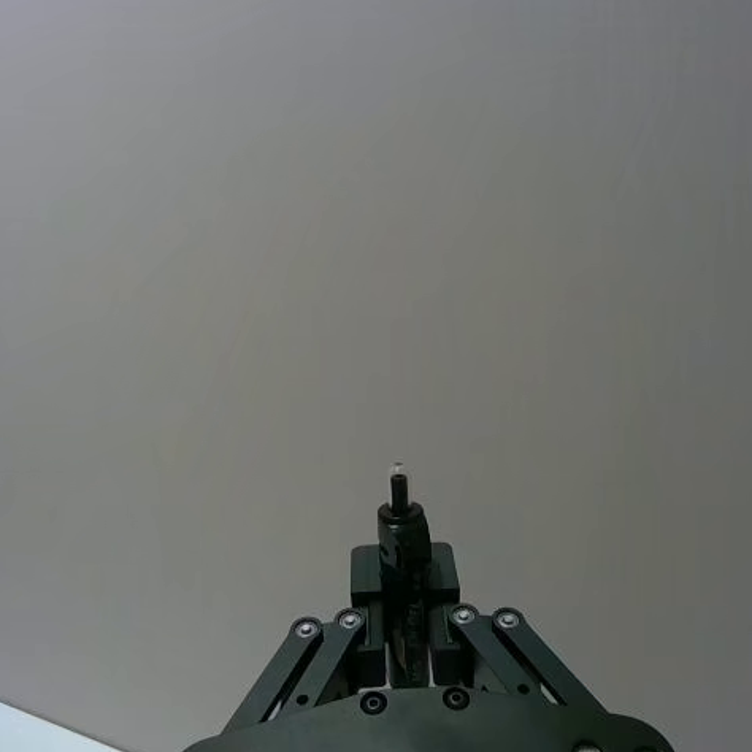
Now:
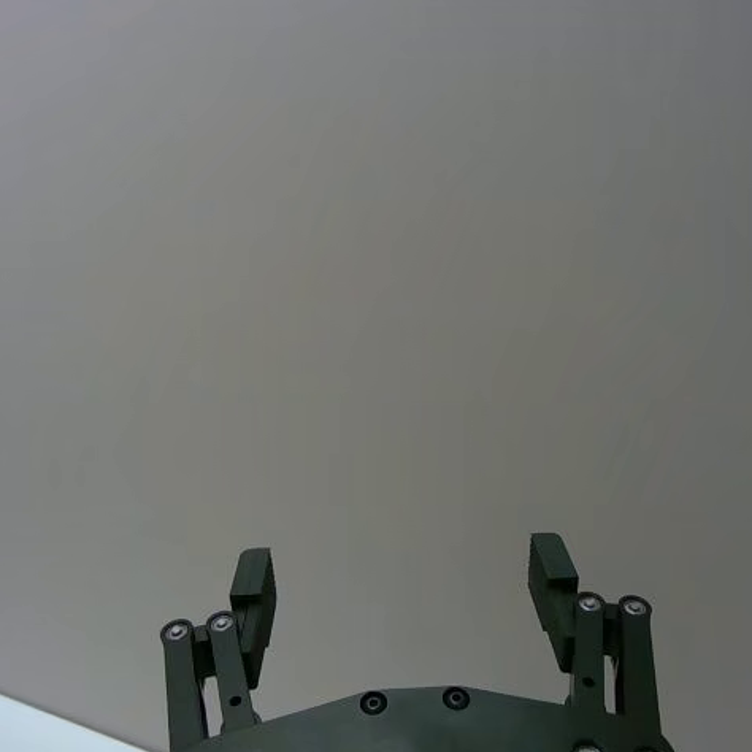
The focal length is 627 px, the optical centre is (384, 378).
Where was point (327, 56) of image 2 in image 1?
[312, 175]
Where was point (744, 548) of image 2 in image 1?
[688, 617]
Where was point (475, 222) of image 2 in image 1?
[446, 328]
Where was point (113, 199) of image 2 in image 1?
[125, 286]
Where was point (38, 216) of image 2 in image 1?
[58, 297]
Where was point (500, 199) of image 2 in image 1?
[468, 309]
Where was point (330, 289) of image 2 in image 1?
[322, 378]
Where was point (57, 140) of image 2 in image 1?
[73, 231]
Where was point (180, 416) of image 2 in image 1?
[193, 480]
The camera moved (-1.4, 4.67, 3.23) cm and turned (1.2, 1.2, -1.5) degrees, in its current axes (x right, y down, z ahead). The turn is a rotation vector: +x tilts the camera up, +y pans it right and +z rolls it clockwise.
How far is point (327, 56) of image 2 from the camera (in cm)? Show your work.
Match in image 1: (312, 175)
Lens distortion: small
With the camera's turn undone = (312, 175) rotated by (-1.2, -1.2, 1.5) degrees = (304, 187)
Parallax in y = 187 − 56 = 131 px
Pixels from centre = 187 − 378 = -191 px
Depth = (focal length × move down − pixels from centre × move ahead) / parallax = (627 × 4.67 − (-191) × 3.23) / 131 = (2928.09 − (-616.93)) / 131 = 3545.02 / 131 = 27.1 cm
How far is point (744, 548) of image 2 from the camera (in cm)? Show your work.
Match in image 1: (688, 617)
Lens distortion: small
With the camera's turn undone = (688, 617) rotated by (-1.2, -1.2, 1.5) degrees = (668, 637)
Parallax in y = 637 − 548 = 89 px
Pixels from centre = 637 − 378 = 259 px
Depth = (focal length × move down − pixels from centre × move ahead) / parallax = (627 × 4.67 − 259 × 3.23) / 89 = (2928.09 − 836.57) / 89 = 2091.52 / 89 = 23.5 cm
